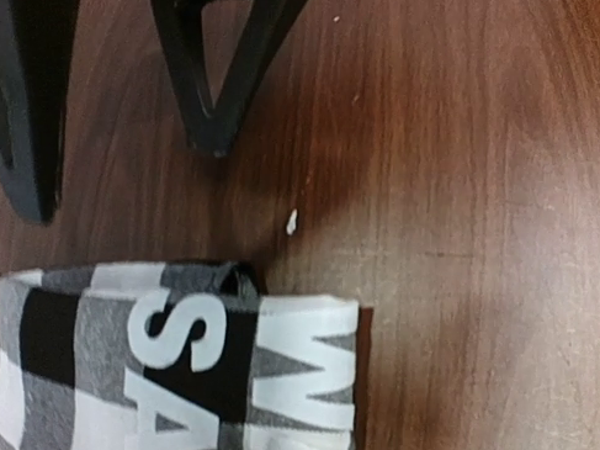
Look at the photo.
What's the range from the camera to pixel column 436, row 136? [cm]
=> 15.6 cm
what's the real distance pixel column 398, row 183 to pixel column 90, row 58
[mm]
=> 213 mm
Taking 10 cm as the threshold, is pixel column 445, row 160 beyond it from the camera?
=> Yes
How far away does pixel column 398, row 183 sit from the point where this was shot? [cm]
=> 15.6 cm
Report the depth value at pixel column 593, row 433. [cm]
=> 11.2 cm
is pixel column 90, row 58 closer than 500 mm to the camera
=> Yes
